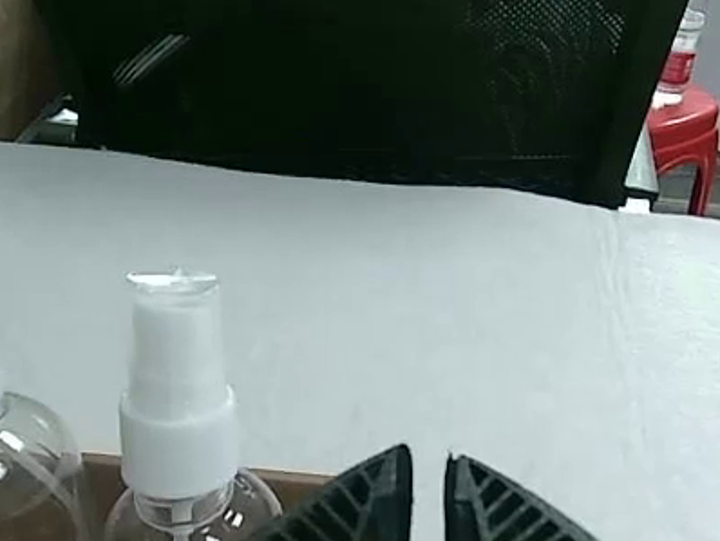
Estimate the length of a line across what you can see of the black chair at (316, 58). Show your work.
Physical span ~ 44.3 cm
Endpoints: (60, 58), (666, 58)
Apparent span = 666 - 60 = 606 px
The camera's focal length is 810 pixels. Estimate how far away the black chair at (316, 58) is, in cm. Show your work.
Distance = focal length * physical span / apparent span = 810 * 44.3 / 606 = 59.2 cm
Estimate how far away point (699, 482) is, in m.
0.339
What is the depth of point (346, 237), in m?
0.433
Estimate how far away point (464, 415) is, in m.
0.350
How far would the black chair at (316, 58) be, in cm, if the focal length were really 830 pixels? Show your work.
Distance = focal length * physical span / apparent span = 830 * 44.3 / 606 = 60.7 cm
